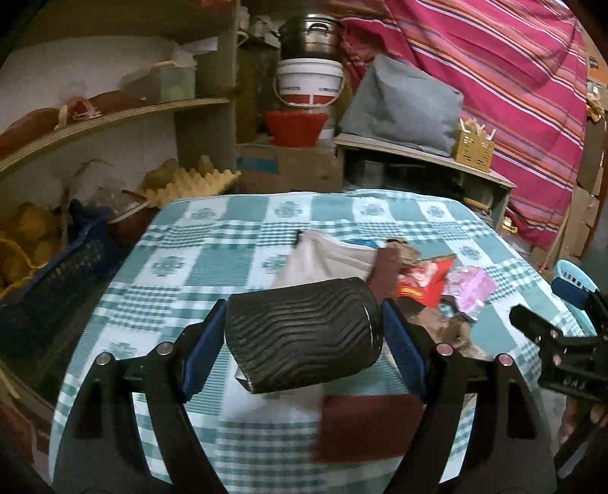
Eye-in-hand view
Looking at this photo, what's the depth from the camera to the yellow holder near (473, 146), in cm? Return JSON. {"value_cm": 67.2}
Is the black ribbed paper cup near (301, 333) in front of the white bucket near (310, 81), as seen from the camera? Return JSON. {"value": true}
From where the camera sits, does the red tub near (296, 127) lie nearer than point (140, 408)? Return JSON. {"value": false}
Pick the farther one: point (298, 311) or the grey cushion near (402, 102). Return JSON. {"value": "grey cushion near (402, 102)"}
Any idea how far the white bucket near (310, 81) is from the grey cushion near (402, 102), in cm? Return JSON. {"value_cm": 38.2}
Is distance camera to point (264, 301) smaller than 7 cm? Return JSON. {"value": false}
